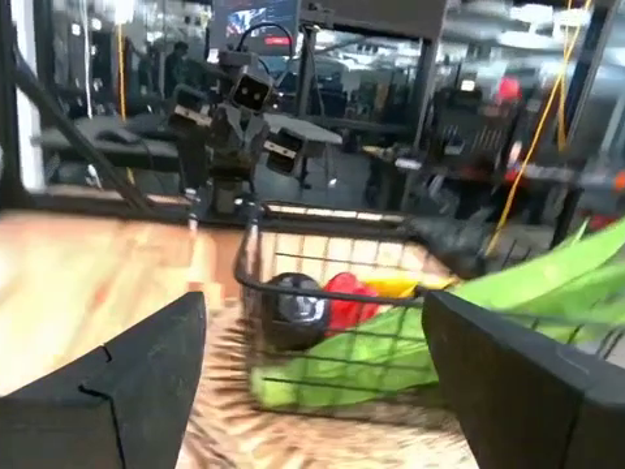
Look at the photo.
nearest to cam (point (190, 167)|point (335, 283)) = point (335, 283)
line length point (529, 339) to point (335, 283) = 311 millimetres
point (166, 38) or point (283, 430) farther away = point (166, 38)
d(point (166, 38), point (544, 146)) = 2952 millimetres
point (544, 146) depth (from camera) = 2778 millimetres
point (602, 87) distance from point (283, 430) = 4793 millimetres
depth to point (602, 87) = 4021 millimetres
depth of point (529, 339) = 79 millimetres
